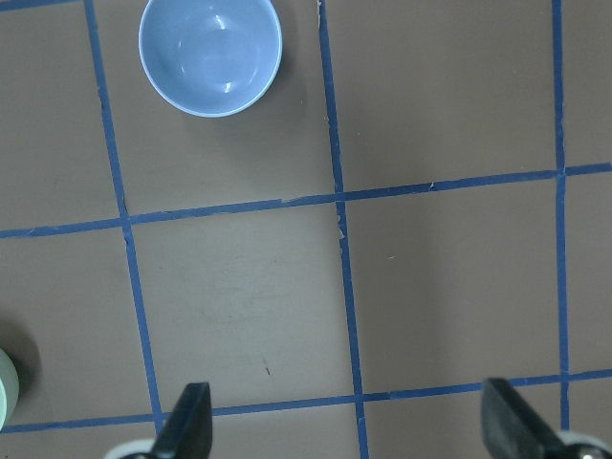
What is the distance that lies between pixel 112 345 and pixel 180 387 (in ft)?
0.306

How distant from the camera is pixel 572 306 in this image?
50.4 centimetres

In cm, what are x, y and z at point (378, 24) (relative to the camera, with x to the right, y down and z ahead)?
(7.3, -21.7, 46.4)

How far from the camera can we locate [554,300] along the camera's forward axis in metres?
0.503

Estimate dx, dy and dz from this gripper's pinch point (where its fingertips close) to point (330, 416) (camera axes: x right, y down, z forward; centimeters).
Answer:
(1.4, 16.3, 36.7)

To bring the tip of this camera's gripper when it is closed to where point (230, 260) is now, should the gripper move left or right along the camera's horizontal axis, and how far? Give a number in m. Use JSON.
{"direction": "left", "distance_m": 0.100}

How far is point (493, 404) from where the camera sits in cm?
13.4

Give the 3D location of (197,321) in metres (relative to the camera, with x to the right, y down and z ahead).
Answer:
(-0.128, 0.105, 0.513)

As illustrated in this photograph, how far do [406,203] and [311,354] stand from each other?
206 millimetres

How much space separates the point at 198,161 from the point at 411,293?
28.0 centimetres

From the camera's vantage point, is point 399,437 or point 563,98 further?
point 399,437

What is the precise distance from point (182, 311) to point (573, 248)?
448mm

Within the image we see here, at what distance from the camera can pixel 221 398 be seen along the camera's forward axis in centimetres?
52.6

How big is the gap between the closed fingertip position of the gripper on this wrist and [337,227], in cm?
34.1

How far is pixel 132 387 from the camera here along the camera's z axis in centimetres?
52.6

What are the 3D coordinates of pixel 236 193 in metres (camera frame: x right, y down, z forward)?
(-0.080, -0.042, 0.491)

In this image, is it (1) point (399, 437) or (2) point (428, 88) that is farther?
(1) point (399, 437)

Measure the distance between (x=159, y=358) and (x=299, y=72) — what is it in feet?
1.188

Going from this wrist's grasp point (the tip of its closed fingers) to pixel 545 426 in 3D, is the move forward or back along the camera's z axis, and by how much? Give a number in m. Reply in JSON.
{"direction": "back", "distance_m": 0.046}

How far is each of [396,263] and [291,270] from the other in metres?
0.119

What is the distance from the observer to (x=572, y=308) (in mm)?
504

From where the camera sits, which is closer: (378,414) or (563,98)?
(563,98)

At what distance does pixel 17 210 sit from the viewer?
0.498 m

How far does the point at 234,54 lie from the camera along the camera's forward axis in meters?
0.462

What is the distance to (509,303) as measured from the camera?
50.5cm
